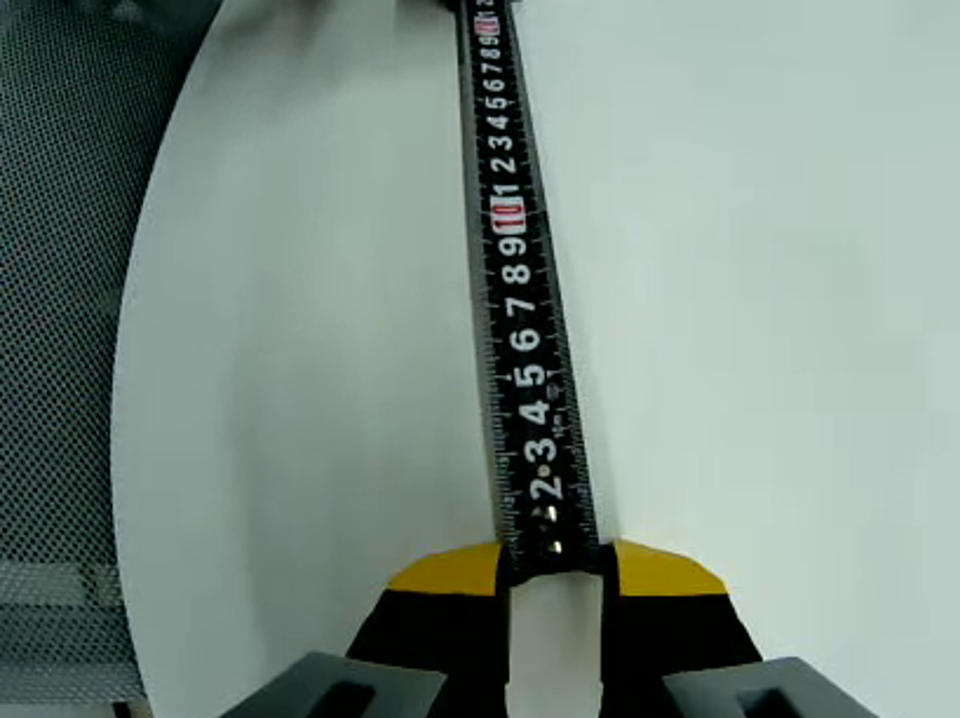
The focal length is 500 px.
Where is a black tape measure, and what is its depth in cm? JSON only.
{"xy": [548, 531], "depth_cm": 10.8}
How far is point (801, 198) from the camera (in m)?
0.157
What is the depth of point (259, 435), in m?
0.140
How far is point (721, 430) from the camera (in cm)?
13.4
